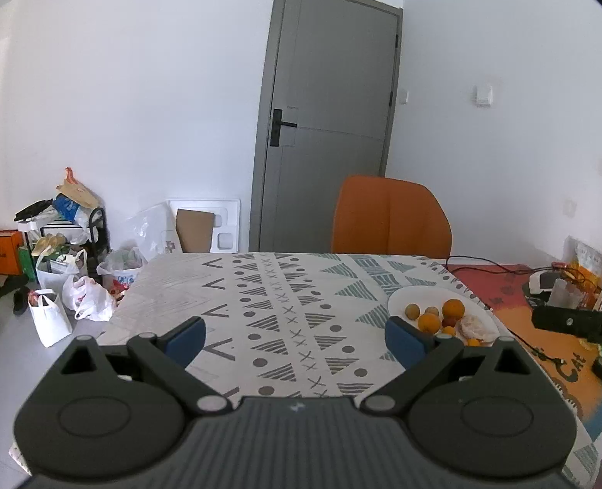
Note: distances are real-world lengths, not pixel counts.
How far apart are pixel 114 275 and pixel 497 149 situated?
204.2 cm

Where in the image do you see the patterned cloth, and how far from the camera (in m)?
(276, 303), 0.455 m

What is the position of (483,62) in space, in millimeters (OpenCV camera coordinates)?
(837, -839, 913)

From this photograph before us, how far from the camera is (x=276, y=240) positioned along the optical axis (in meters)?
1.910

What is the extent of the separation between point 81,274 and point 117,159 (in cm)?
74.1

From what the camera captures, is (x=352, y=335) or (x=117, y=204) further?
(x=117, y=204)

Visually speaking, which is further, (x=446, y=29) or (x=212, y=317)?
(x=446, y=29)

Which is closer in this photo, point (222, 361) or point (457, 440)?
point (457, 440)

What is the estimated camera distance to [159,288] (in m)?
0.458

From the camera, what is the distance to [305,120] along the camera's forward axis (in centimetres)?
165.5

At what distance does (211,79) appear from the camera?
143.6cm

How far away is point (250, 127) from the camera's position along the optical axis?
160.5 cm

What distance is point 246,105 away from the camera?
1547mm

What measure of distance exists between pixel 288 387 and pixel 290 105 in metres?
1.640

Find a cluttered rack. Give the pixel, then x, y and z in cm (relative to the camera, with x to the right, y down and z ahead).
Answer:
(68,228), at (-144.8, -10.8, 135.9)

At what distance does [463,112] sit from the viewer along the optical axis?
1118 millimetres

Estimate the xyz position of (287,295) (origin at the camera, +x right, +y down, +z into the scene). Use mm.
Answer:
(-23, 86, 486)

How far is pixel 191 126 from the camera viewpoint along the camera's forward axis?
1.523 meters

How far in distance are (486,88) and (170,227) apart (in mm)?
1806
